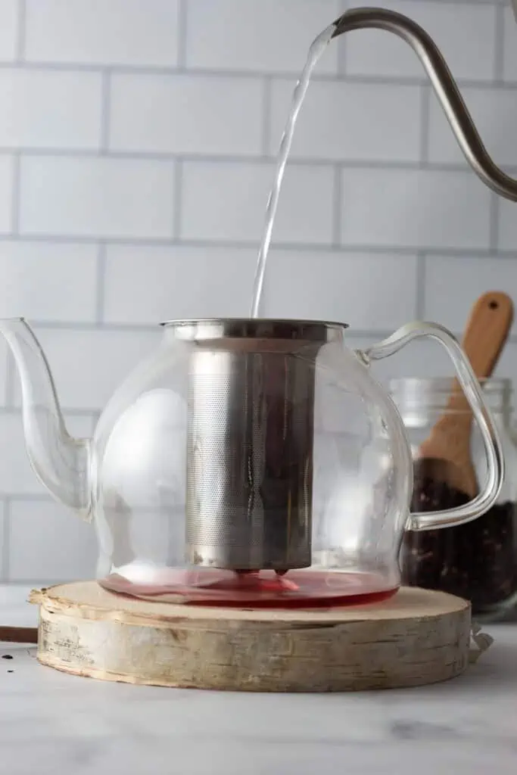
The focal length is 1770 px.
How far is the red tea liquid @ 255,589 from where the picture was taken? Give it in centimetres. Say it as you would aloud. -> Eighty-four centimetres.
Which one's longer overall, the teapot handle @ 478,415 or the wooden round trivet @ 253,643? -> The wooden round trivet.
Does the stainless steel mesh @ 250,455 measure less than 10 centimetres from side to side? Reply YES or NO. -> YES.
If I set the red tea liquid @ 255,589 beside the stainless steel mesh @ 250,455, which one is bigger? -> The red tea liquid.
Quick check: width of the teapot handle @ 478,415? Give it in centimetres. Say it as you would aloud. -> Six centimetres.
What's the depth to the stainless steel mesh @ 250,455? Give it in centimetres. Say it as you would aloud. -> Eighty-two centimetres.
